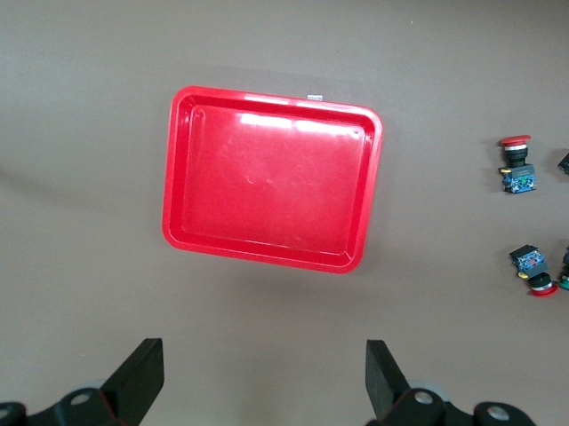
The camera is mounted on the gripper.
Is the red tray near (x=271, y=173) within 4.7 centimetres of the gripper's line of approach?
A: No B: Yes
A

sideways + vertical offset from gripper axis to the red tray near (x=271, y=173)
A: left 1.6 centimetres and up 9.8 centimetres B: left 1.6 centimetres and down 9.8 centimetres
A

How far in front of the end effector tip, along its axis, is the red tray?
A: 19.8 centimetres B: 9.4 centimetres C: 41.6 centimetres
C

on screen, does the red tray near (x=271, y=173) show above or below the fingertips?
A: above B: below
A

